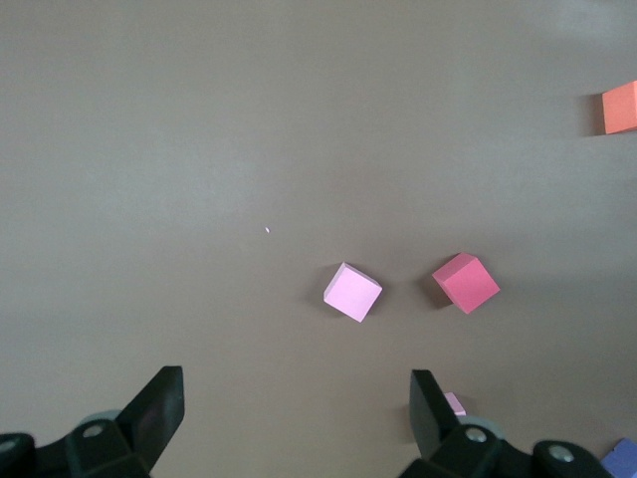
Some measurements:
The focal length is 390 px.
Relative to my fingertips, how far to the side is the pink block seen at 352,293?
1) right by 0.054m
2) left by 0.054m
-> 1
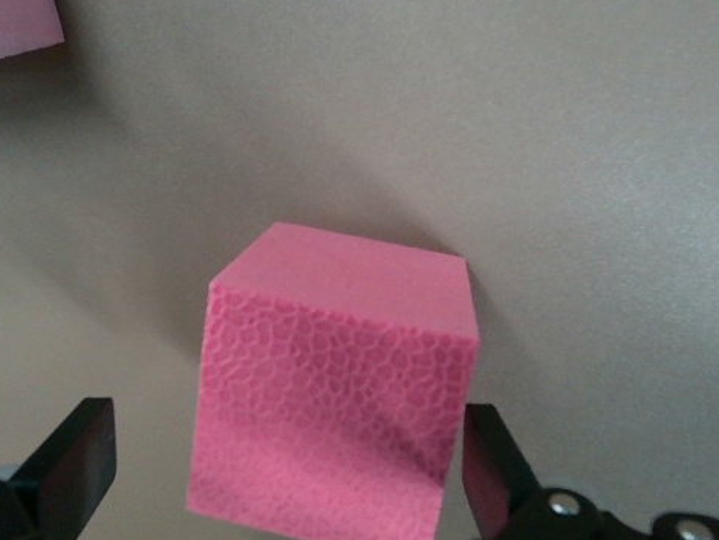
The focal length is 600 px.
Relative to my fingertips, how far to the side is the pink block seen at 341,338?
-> right by 0.013m
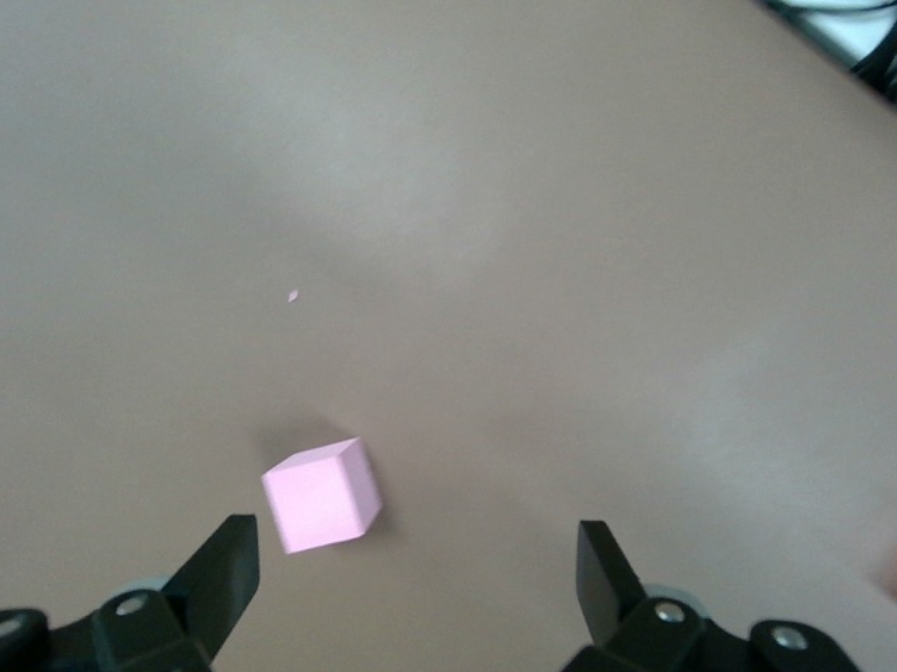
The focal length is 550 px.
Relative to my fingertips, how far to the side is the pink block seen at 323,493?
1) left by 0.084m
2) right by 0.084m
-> 1
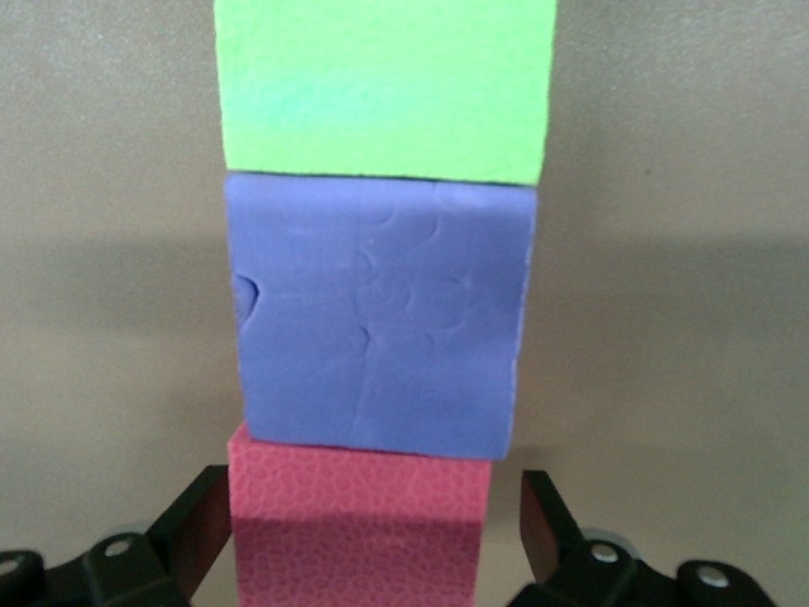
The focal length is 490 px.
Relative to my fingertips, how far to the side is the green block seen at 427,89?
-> right by 0.014m
